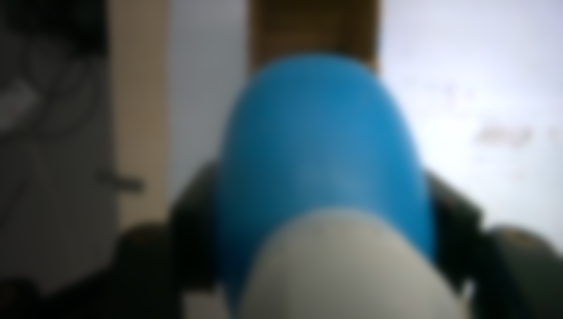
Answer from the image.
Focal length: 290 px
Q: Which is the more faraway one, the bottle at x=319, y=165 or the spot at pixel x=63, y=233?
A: The spot at pixel x=63, y=233.
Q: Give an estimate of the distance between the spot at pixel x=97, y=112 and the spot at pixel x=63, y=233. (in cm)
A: 52.8 cm.
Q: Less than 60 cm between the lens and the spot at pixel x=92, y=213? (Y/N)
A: N.
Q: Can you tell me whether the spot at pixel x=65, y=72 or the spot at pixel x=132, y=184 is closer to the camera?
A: The spot at pixel x=132, y=184.
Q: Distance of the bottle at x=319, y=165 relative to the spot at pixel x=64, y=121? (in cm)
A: 134.6 cm.
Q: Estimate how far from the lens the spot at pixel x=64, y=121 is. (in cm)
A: 110.6 cm.
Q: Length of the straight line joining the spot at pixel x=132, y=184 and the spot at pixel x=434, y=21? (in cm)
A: 47.9 cm.
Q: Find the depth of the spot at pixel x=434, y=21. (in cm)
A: 36.9 cm.
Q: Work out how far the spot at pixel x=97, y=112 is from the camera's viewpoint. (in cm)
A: 109.9 cm.
